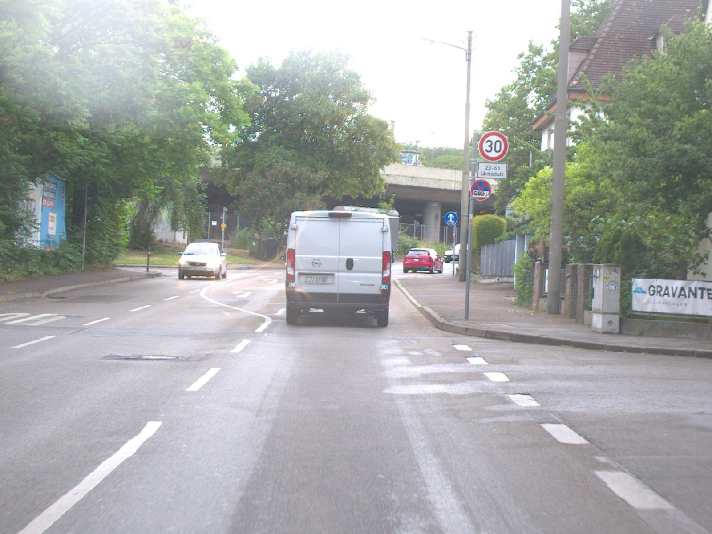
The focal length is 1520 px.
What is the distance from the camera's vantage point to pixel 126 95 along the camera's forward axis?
174ft

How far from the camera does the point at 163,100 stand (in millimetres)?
47565

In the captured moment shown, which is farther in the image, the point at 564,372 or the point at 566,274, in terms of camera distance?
the point at 566,274

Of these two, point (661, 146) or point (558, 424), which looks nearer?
point (558, 424)

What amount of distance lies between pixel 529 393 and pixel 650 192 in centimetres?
945

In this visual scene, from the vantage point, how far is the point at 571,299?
33.7m

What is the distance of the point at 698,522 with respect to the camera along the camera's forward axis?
29.2ft

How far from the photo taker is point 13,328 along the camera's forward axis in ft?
86.3

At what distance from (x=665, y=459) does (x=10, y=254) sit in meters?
34.0

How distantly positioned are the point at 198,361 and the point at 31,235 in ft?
84.2

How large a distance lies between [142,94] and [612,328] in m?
22.5

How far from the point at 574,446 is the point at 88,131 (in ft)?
96.0

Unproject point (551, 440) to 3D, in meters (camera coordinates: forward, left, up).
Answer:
(12.63, -1.62, -1.43)

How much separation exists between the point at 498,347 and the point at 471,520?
16.6m

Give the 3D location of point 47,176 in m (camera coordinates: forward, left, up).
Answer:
(45.51, 9.21, 2.69)

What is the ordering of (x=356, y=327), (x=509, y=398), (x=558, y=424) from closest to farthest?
(x=558, y=424) → (x=509, y=398) → (x=356, y=327)

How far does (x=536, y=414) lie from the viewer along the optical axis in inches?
581

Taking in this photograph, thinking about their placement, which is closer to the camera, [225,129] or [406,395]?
[406,395]

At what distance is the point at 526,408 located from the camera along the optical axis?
15.5 meters

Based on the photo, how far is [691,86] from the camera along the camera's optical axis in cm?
2570

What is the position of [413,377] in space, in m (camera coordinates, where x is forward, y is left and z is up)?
(19.10, -0.71, -1.37)

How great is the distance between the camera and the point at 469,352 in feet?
79.2

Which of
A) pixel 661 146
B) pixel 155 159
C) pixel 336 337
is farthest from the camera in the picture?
pixel 155 159
